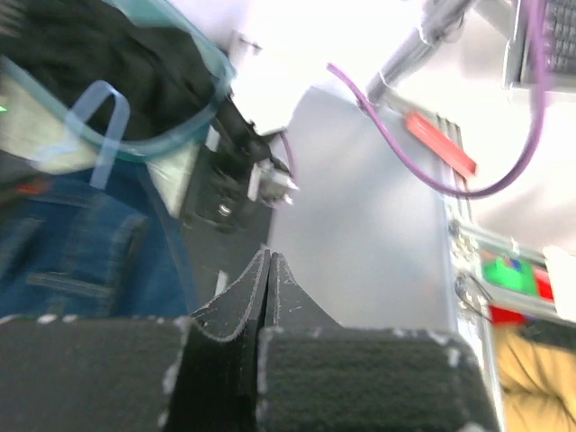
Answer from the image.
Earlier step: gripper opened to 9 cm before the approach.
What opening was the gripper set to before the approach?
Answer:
It was opened to 9 cm.
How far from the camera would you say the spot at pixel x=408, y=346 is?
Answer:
About 0.032 meters
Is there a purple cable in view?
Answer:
Yes, upper right.
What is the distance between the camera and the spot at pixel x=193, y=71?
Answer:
About 0.489 meters
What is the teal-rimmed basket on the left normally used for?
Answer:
It's normally used for holding or carrying loose items such as laundry.
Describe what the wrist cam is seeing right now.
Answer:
The dark gripper fingers are at the bottom of a tilted, partly blurred view. On the left there's dark blue fabric and a teal-rimmed basket holding something black. A pale grey surface fills the middle, with a purple cable, robot-like hardware and some colourful items towards the right.
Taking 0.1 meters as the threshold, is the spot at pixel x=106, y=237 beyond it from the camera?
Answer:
Yes
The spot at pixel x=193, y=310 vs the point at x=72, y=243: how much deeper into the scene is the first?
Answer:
About 0.149 meters
